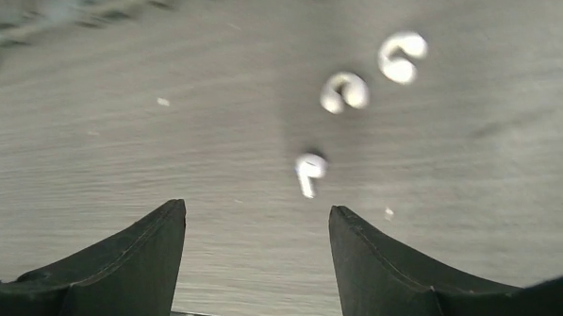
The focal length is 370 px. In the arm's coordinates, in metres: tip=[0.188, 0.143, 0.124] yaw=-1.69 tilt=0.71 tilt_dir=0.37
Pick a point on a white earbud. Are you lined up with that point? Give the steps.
White earbud: at (310, 167)
Going straight down, the gripper lands at: (319, 160)
Gap right in the image ≈ -0.006 m
Gap up in the image ≈ -0.004 m
Image right, in the arm's axes = (cos(yaw), sin(yaw)) = (cos(-1.69), sin(-1.69)) = (-0.119, -0.993)
Image up, in the arm's axes = (-sin(yaw), cos(yaw)) = (0.993, -0.119)
Move = gap right × image right + gap up × image up = -0.006 × (-0.119, -0.993) + (-0.004) × (0.993, -0.119) = (-0.003, 0.006) m
Goal = tip + move = (0.188, 0.143) + (-0.003, 0.006) = (0.185, 0.149) m
Distance to move = √((-0.003)² + 0.006²) = 0.007 m
Lined up (within 0.02 m)? 0.007 < 0.02, so yes
